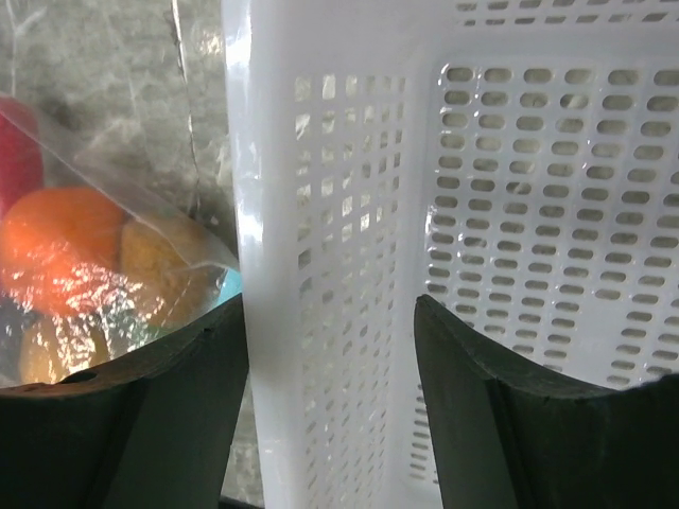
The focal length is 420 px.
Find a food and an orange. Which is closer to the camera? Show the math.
Food: pixel (57, 347), depth ~ 23.5 cm
Orange: pixel (59, 233), depth ~ 21.2 cm
Comparison: 21.2 < 23.5
Closer: orange
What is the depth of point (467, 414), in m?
0.08
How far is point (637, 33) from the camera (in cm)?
15.5
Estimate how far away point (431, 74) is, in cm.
17.8
